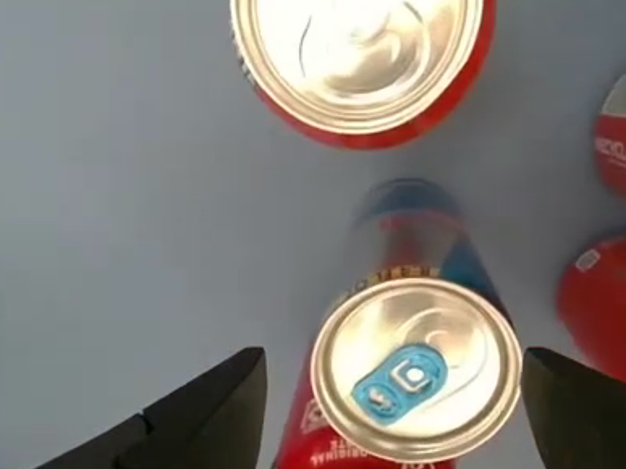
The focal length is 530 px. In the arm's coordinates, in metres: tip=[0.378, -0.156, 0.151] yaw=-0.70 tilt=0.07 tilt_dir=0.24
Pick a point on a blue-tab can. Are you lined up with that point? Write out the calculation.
Blue-tab can: at (414, 371)
Where the gripper would land: (383, 332)
Error right in the picture ≈ 0.008 m
Error up in the picture ≈ -0.009 m
Picture right, in the arm's axes = (cos(yaw), sin(yaw)) = (cos(-0.70), sin(-0.70)) = (0.765, -0.644)
Picture up, in the arm's axes = (-sin(yaw), cos(yaw)) = (0.644, 0.765)
Move = error right × picture right + error up × picture up = 0.008 × (0.765, -0.644) + (-0.009) × (0.644, 0.765) = (0.000, -0.012) m
Goal = tip + move = (0.378, -0.156) + (0.000, -0.012) = (0.378, -0.168) m
Distance to move = √(0.000² + (-0.012)²) = 0.012 m
Lined up (within 0.02 m)? 0.012 < 0.02, so yes
